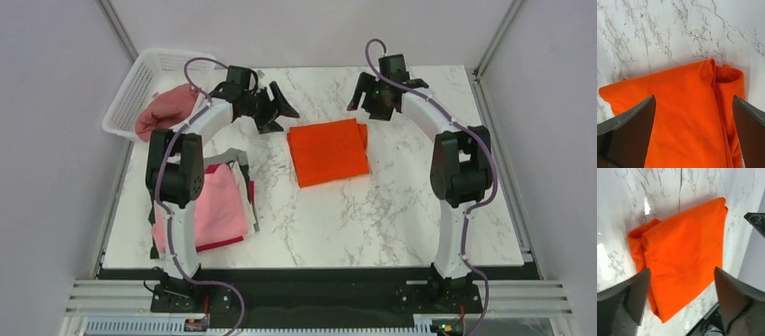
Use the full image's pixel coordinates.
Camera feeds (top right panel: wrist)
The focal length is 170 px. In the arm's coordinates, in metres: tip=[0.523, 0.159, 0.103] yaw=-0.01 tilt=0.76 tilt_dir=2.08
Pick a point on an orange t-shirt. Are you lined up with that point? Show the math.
Orange t-shirt: pixel (679, 86)
Going straight down, the gripper lands at: (711, 86)
Gap right in the image ≈ -0.044 m
Gap up in the image ≈ -0.004 m
Image right, in the arm's axes = (cos(yaw), sin(yaw)) = (cos(-0.01), sin(-0.01)) = (1.000, -0.010)
Image up, in the arm's axes = (-sin(yaw), cos(yaw)) = (0.010, 1.000)
Move = gap right × image right + gap up × image up = -0.044 × (1.000, -0.010) + (-0.004) × (0.010, 1.000) = (-0.044, -0.004) m
Goal = tip + move = (0.523, 0.159) + (-0.044, -0.004) = (0.479, 0.155) m
Distance to move = √((-0.044)² + (-0.004)²) = 0.044 m
Lined up (within 0.02 m)? 0.044 ≥ 0.02, so no
